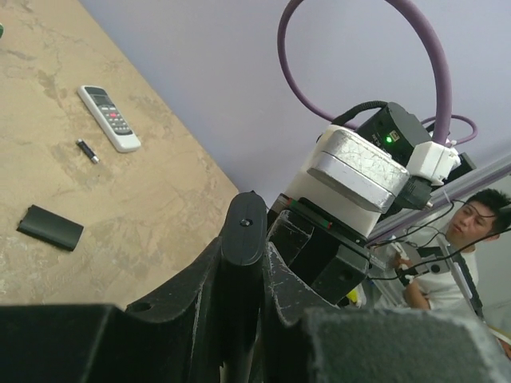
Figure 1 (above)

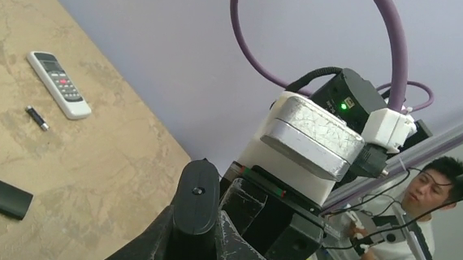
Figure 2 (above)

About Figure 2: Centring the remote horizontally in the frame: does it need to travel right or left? right
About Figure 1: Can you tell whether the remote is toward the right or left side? left
